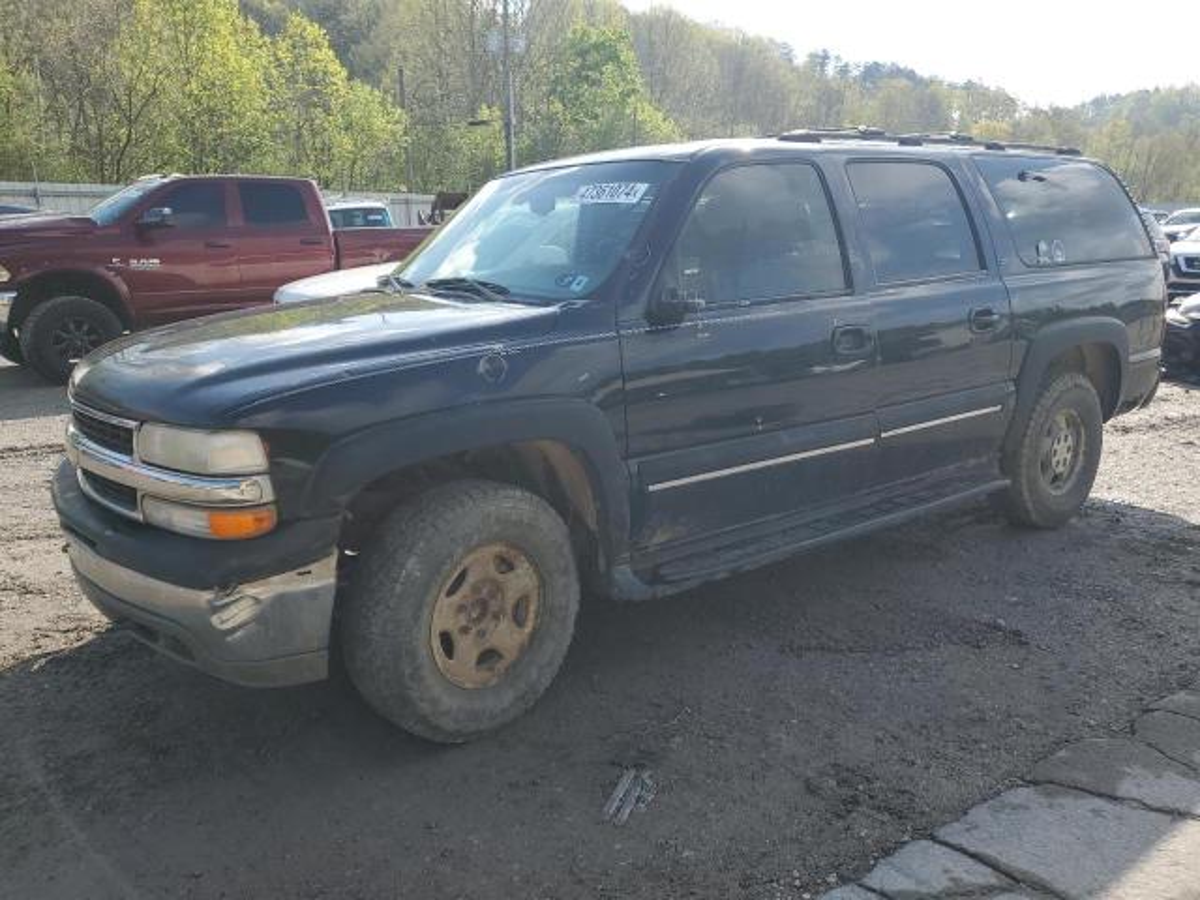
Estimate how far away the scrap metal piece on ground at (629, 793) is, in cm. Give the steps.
Edges: (644, 769), (615, 825)
Actual size ≈ 18.6 cm
Apparent size = √((644 − 615)² + (825 − 769)²) = 63 px
Focal length ≈ 980 px
Depth = focal length × actual size ÷ apparent size = 980 × 18.6 ÷ 63 = 289.3 cm
